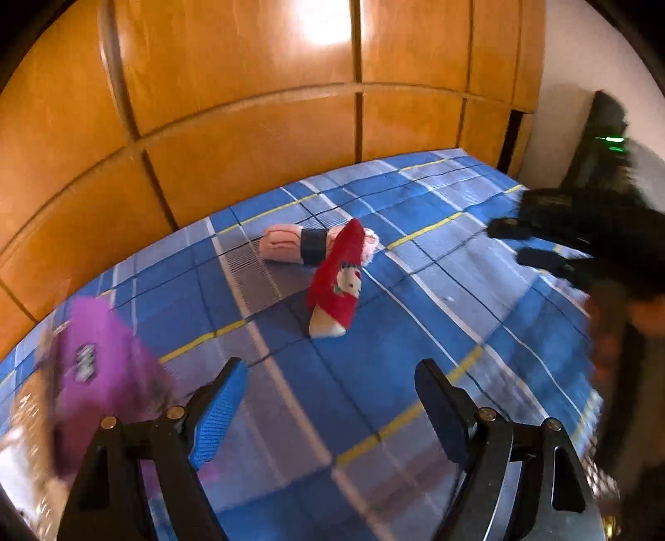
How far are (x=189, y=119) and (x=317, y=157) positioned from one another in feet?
0.813

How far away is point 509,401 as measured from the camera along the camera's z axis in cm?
17.0

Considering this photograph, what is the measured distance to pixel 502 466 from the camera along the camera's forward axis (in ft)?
0.146

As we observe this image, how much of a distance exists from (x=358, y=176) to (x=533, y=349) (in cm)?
38.1

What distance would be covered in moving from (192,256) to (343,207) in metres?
0.223

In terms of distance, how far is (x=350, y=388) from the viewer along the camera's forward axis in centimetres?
19.9

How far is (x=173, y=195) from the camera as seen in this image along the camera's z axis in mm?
330

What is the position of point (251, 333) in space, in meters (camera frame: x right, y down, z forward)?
(-0.075, 0.041, 0.234)

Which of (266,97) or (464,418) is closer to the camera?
(464,418)

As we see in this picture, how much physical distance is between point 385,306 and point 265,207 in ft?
0.790

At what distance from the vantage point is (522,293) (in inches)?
9.84

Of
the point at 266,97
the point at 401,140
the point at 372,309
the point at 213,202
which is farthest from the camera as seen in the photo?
the point at 401,140

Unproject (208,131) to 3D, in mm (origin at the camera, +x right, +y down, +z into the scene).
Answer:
(-182, -237, 297)

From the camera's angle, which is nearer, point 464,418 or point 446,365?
point 464,418

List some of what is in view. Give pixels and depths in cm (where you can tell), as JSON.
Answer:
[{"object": "dark band", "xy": [314, 246]}, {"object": "red sock", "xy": [339, 276], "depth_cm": 22.4}]

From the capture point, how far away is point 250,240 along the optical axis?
319 millimetres

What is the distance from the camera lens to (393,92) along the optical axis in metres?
0.400

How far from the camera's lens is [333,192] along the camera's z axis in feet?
1.274
